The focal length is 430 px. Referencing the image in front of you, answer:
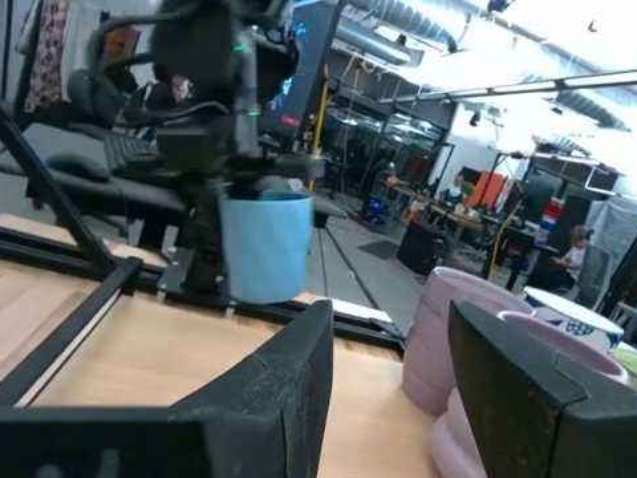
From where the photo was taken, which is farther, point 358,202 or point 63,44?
point 358,202

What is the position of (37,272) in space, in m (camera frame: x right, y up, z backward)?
(-0.393, -0.048, -0.636)

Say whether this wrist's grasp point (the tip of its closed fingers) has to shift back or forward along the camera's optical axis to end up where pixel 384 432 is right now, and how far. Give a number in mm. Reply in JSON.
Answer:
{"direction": "forward", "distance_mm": 187}

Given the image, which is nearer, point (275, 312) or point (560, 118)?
point (275, 312)

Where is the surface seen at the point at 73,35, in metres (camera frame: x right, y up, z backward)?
(-1.877, 1.572, -3.467)

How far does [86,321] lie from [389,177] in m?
4.741

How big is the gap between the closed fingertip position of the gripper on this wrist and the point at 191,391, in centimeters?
20.9

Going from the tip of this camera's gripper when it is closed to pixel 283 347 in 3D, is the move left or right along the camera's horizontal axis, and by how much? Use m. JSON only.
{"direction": "left", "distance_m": 0.026}

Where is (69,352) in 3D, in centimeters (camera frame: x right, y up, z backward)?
(-13.7, -6.3, -24.8)

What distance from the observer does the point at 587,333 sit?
12.24 inches

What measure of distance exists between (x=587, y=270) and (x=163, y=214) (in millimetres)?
3133

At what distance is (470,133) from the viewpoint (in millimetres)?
4722

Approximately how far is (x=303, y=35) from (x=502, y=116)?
4.231 m

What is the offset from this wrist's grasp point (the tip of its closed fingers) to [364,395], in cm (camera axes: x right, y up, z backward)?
(1.6, -10.2, -22.4)

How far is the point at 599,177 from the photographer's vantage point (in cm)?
432.5

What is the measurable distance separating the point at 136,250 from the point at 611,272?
3.328m

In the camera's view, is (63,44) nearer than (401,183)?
Yes

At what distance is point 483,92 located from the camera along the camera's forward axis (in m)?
4.456

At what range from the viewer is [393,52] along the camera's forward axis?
461.7cm

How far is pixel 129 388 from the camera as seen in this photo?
0.259 metres

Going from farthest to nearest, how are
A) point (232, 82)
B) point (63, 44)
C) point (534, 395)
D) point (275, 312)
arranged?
point (63, 44)
point (275, 312)
point (232, 82)
point (534, 395)

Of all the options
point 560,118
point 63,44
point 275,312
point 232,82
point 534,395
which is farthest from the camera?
point 560,118

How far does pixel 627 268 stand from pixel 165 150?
143.57 inches

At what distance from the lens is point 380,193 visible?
4.857 meters

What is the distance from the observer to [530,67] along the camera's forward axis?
419.3 centimetres

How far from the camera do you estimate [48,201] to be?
2.046 feet

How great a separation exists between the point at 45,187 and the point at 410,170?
4.503 m
